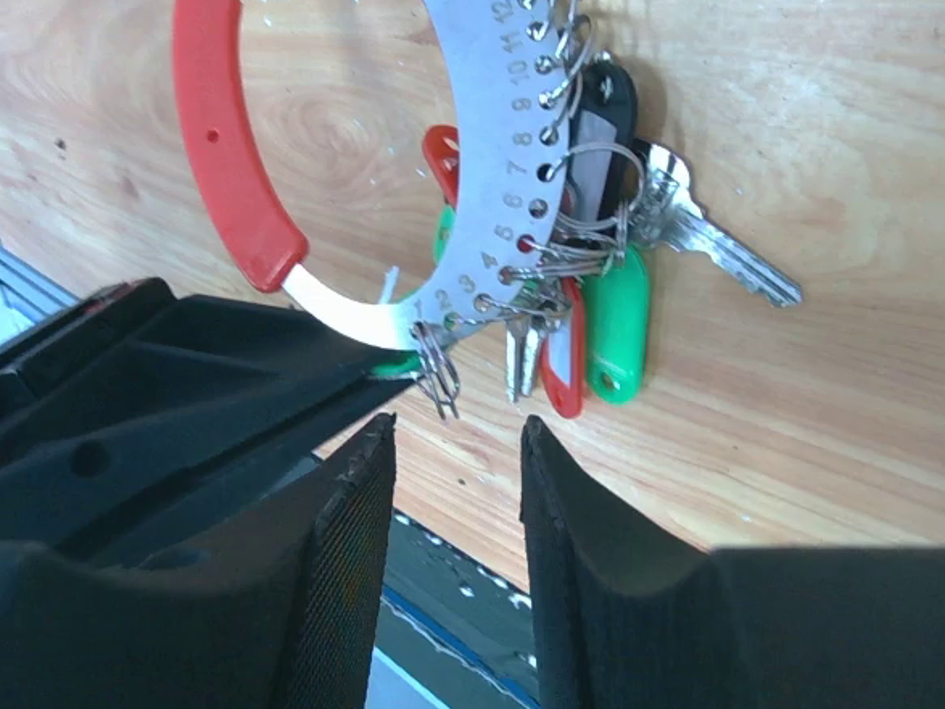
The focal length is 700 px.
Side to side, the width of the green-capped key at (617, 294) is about 1.6 centimeters.
